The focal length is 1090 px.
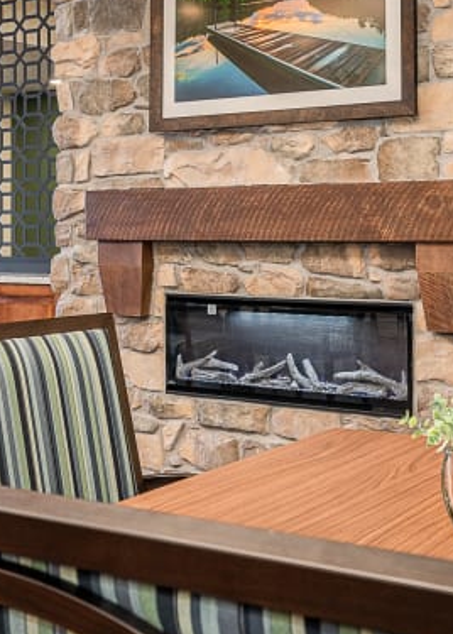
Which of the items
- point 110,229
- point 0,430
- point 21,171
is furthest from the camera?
point 21,171

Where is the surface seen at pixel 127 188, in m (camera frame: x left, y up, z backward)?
(0.40, 0.52, -4.39)

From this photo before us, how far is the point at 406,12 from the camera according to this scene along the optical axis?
3.58 m

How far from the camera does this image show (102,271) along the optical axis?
175 inches

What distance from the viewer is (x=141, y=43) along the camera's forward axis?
4352mm

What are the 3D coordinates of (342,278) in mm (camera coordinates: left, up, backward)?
(-407, 137, -3828)

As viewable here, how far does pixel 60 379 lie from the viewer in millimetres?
1960

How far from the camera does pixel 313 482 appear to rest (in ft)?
5.48

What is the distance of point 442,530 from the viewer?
1409mm

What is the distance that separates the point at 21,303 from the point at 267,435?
1478 millimetres

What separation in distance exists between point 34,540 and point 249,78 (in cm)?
346

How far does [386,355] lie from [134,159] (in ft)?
4.44

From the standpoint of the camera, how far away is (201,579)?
2.08 feet

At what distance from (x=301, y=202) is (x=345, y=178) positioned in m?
0.17

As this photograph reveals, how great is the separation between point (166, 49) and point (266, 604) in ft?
12.6

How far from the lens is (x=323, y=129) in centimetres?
384

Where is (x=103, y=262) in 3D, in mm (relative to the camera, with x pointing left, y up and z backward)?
(493, 220, -4437)

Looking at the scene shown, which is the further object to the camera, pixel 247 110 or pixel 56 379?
pixel 247 110

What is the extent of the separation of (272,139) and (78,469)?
2256 millimetres

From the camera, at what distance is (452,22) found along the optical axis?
3.51 metres

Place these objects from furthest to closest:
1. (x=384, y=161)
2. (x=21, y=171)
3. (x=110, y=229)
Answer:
(x=21, y=171), (x=110, y=229), (x=384, y=161)

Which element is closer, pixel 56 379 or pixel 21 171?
pixel 56 379

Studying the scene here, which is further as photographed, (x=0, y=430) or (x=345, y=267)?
(x=345, y=267)
